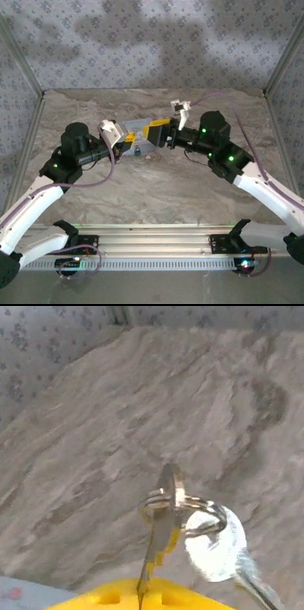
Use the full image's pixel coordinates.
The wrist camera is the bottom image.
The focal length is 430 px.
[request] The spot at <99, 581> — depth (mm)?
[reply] About 455 millimeters from the camera.
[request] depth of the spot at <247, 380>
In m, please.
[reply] Roughly 0.639 meters from the viewpoint.
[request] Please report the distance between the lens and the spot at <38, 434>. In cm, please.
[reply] Looks like 66.3 centimeters.
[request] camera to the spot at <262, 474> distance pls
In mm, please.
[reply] 508 millimeters.
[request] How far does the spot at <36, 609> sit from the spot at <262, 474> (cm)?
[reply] Best guess: 29.2 centimeters.
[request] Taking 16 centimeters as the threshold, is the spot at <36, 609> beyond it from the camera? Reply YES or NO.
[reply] YES
